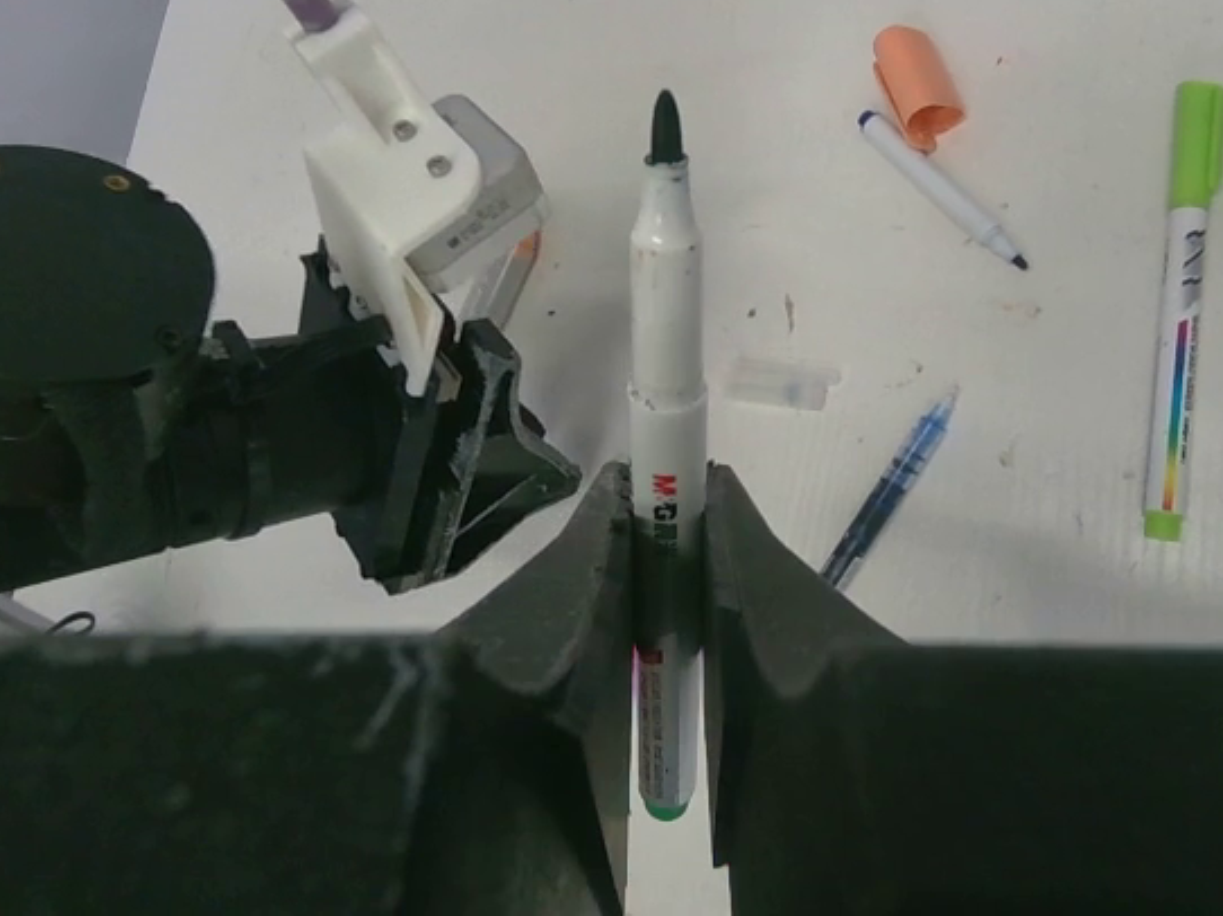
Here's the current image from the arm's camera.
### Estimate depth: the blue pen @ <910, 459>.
11.6 in

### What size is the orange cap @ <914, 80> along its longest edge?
1.7 in

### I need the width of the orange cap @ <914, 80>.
0.9 in

